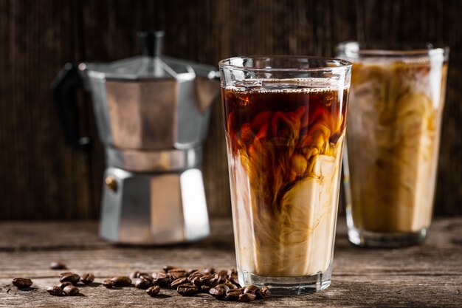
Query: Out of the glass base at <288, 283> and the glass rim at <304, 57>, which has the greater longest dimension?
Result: the glass rim
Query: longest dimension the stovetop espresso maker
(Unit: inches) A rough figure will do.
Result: 6 in
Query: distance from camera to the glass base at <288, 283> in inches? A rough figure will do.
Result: 27 in
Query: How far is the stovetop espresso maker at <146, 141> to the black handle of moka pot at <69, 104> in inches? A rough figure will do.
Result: 3 in
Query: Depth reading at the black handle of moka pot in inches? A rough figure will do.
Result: 33 in
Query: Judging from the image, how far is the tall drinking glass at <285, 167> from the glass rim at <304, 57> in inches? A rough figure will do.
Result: 4 in
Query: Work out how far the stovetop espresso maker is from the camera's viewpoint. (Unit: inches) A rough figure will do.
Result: 32 in
